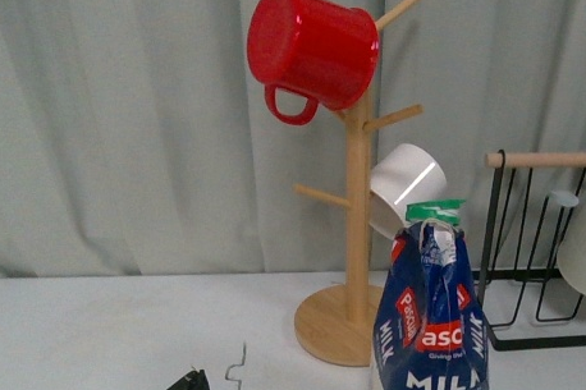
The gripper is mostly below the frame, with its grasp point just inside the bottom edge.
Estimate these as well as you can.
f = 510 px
The approach-axis offset between the TCP and the milk is 131 millimetres.
In this image, the milk sits on the gripper's right.
